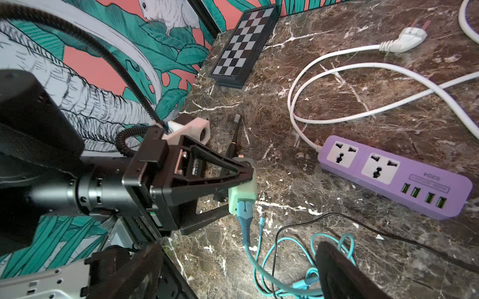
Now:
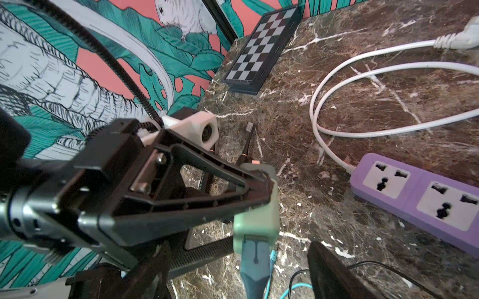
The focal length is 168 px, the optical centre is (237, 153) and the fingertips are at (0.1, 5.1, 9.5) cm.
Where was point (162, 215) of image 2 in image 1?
[194, 186]
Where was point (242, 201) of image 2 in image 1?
[237, 179]
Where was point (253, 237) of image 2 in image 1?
[243, 199]
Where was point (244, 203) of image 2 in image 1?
[238, 180]
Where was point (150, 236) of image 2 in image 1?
[186, 200]
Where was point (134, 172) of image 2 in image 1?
[173, 163]
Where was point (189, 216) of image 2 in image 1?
[209, 187]
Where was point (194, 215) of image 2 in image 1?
[211, 186]
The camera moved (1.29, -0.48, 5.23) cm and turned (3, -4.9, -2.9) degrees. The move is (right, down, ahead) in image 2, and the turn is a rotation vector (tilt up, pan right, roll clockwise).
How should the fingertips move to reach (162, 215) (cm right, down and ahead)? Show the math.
Match in image 1: (194, 186)
Lens distortion: small
With the camera's turn undone = (194, 186) rotated by (-3, 4.9, 2.9) degrees = (207, 193)
Disparity in x = 207 - 162 = 45 px
Pixels from centre = 207 - 237 = -30 px
Depth = (focal length * move right - pixels from centre * move ahead) / disparity = (168 * 1.29 - (-30) * 5.23) / 45 = (216.72 - (-156.9)) / 45 = 373.62 / 45 = 8.3 cm
Right of the camera ~ -3.7 cm
Down from the camera ~ 2.8 cm
Offset = (right, down, depth) - fingertips = (-3.7, 2.8, 8.3) - (0.1, 5.1, 9.5) = (-3.8, -2.3, -1.2) cm
Is that point where the fingertips would close? no
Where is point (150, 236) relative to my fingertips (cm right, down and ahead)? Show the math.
Match in image 1: (186, 200)
Lens distortion: small
With the camera's turn undone = (186, 200) rotated by (-3, 4.9, 2.9) degrees = (198, 206)
Disparity in x = 198 - 150 = 48 px
Pixels from centre = 198 - 237 = -39 px
Depth = (focal length * move right - pixels from centre * move ahead) / disparity = (168 * 1.29 - (-39) * 5.23) / 48 = (216.72 - (-203.97)) / 48 = 420.69 / 48 = 8.8 cm
Right of the camera ~ -4.5 cm
Down from the camera ~ 4.1 cm
Offset = (right, down, depth) - fingertips = (-4.5, 4.1, 8.8) - (0.1, 5.1, 9.5) = (-4.6, -1.0, -0.7) cm
Is that point where the fingertips would close? maybe
